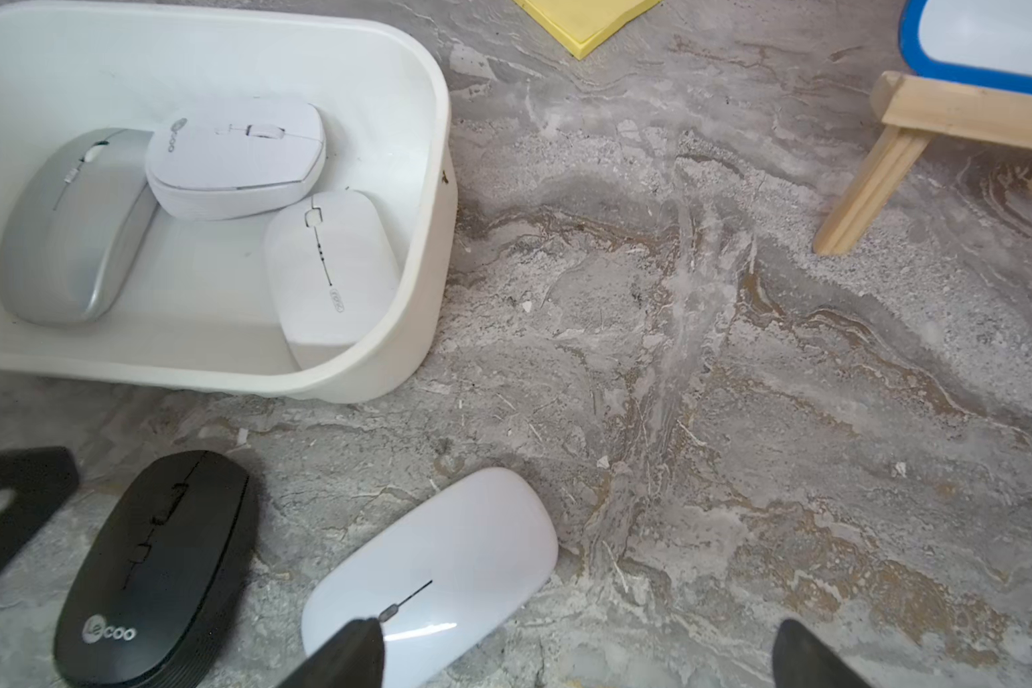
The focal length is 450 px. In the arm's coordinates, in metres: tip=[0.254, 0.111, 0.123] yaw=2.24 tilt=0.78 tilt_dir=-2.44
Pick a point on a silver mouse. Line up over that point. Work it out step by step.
Silver mouse: pixel (87, 203)
Going straight down, the gripper lands at: (587, 589)
Offset right in the image ~ -0.265 m
Offset up in the image ~ 0.175 m
Image right, in the arm's axes = (cos(yaw), sin(yaw)) = (cos(2.24), sin(2.24)) = (-0.620, 0.784)
Image up, in the arm's axes = (-sin(yaw), cos(yaw)) = (-0.784, -0.620)
Move = offset right * image right + offset up * image up = -0.265 * (-0.620, 0.784) + 0.175 * (-0.784, -0.620) = (0.027, -0.316) m
New position = tip + move = (0.254, 0.111) + (0.027, -0.316) = (0.281, -0.205) m
Length of the move = sqrt(0.027**2 + (-0.316)**2) = 0.317 m
Lined up before the move (within 0.02 m)? 0.317 >= 0.02, so no
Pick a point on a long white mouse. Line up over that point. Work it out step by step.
Long white mouse: pixel (444, 574)
Going straight down, the gripper lands at: (587, 589)
Offset right in the image ~ -0.059 m
Offset up in the image ~ 0.007 m
Image right, in the arm's axes = (cos(yaw), sin(yaw)) = (cos(2.24), sin(2.24)) = (-0.620, 0.784)
Image up, in the arm's axes = (-sin(yaw), cos(yaw)) = (-0.784, -0.620)
Move = offset right * image right + offset up * image up = -0.059 * (-0.620, 0.784) + 0.007 * (-0.784, -0.620) = (0.031, -0.051) m
New position = tip + move = (0.254, 0.111) + (0.031, -0.051) = (0.285, 0.060) m
Length of the move = sqrt(0.031**2 + (-0.051)**2) = 0.060 m
Lined up before the move (within 0.02 m)? 0.060 >= 0.02, so no
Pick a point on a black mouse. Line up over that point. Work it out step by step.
Black mouse: pixel (149, 607)
Going straight down, the gripper lands at: (587, 589)
Offset right in the image ~ -0.172 m
Offset up in the image ~ -0.006 m
Image right, in the arm's axes = (cos(yaw), sin(yaw)) = (cos(2.24), sin(2.24)) = (-0.620, 0.784)
Image up, in the arm's axes = (-sin(yaw), cos(yaw)) = (-0.784, -0.620)
Move = offset right * image right + offset up * image up = -0.172 * (-0.620, 0.784) + (-0.006) * (-0.784, -0.620) = (0.111, -0.131) m
New position = tip + move = (0.254, 0.111) + (0.111, -0.131) = (0.365, -0.020) m
Length of the move = sqrt(0.111**2 + (-0.131)**2) = 0.172 m
Lined up before the move (within 0.02 m)? 0.172 >= 0.02, so no
